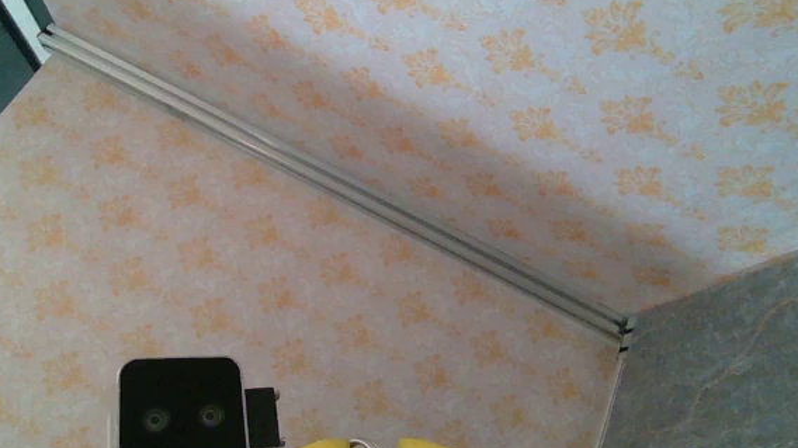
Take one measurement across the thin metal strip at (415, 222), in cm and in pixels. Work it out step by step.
True span ≈ 94.7 cm
Edges: (43, 33), (623, 328)
Apparent span = sqrt((623 - 43)^2 + (328 - 33)^2) = 651 px
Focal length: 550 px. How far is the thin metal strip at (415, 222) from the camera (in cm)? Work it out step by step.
Depth = focal length * true span / apparent span = 550 * 94.7 / 651 = 80.0 cm
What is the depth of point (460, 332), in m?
0.793
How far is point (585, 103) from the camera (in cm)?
50.3
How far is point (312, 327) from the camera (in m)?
0.754
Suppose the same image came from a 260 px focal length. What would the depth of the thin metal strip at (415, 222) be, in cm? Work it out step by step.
Depth = focal length * true span / apparent span = 260 * 94.7 / 651 = 37.8 cm
